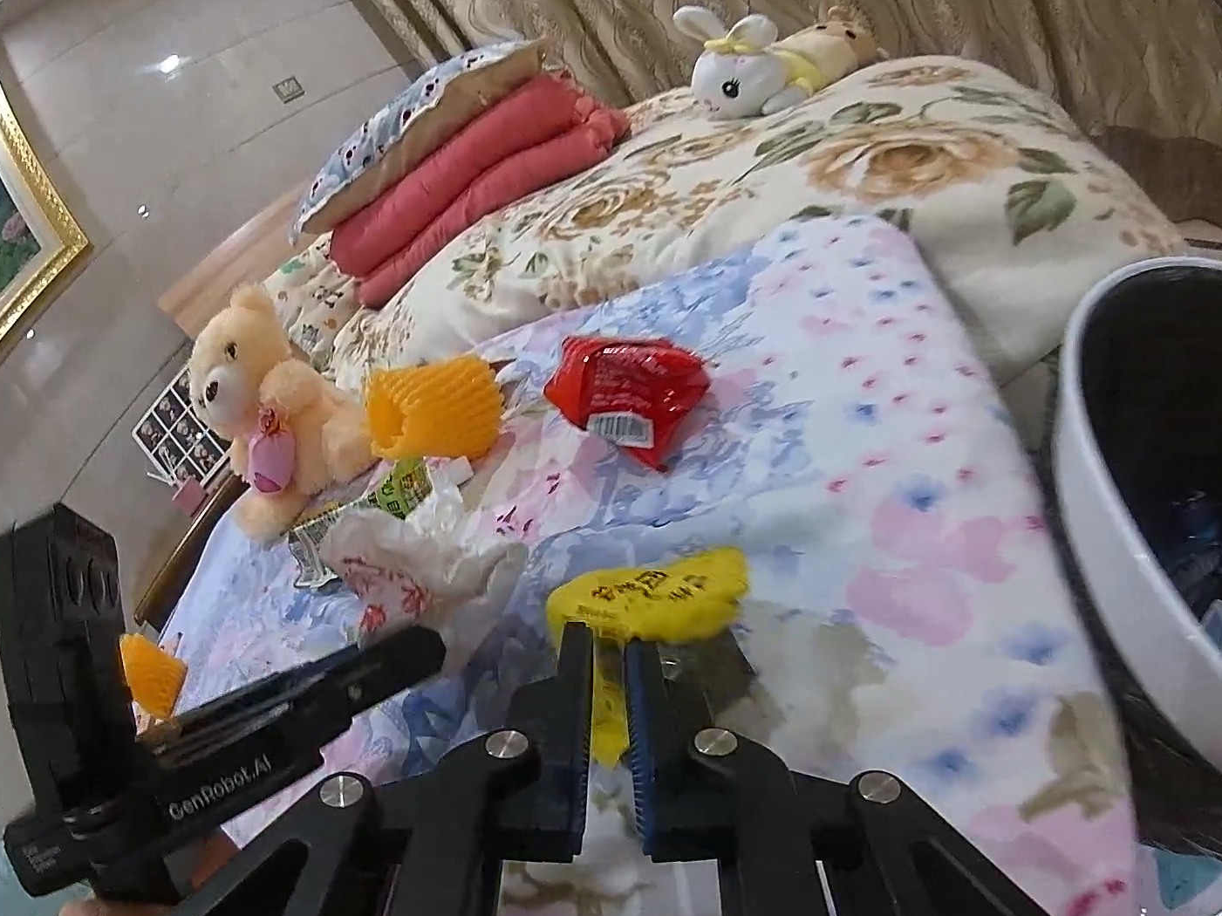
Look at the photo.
How far is the red wrapper located at (631, 391) to the plush rabbit located at (747, 72)? Reply in plain English.
Straight-line distance, the red wrapper located at (631, 391) to the plush rabbit located at (747, 72): 62.3 cm.
Determine the physical width of the red wrapper. Answer in a sentence.
The physical width of the red wrapper comes out to 6.5 cm.
